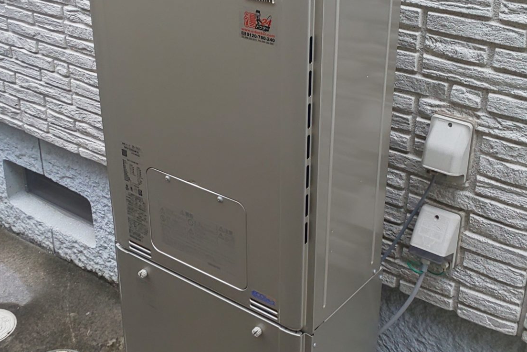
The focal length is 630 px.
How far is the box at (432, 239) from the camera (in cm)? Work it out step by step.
Endpoints: (439, 207), (428, 261)
Physical size ≈ 11.0 cm
Size in the image = √((439 - 428)² + (261 - 207)²) = 55 px
Distance = focal length × physical size / size in the image = 630 × 11.0 / 55 = 126.0 cm
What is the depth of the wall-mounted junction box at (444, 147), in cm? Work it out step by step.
Endpoints: (455, 118), (441, 174)
Physical size ≈ 10.7 cm
Size in the image = √((455 - 441)² + (174 - 118)²) = 58 px
Distance = focal length × physical size / size in the image = 630 × 10.7 / 58 = 116.2 cm
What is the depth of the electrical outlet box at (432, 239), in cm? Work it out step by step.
Endpoints: (440, 207), (428, 262)
Physical size ≈ 11.0 cm
Size in the image = √((440 - 428)² + (262 - 207)²) = 56 px
Distance = focal length × physical size / size in the image = 630 × 11.0 / 56 = 123.8 cm
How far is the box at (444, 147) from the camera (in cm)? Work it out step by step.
Endpoints: (456, 118), (442, 174)
Physical size ≈ 10.7 cm
Size in the image = √((456 - 442)² + (174 - 118)²) = 58 px
Distance = focal length × physical size / size in the image = 630 × 10.7 / 58 = 116.2 cm
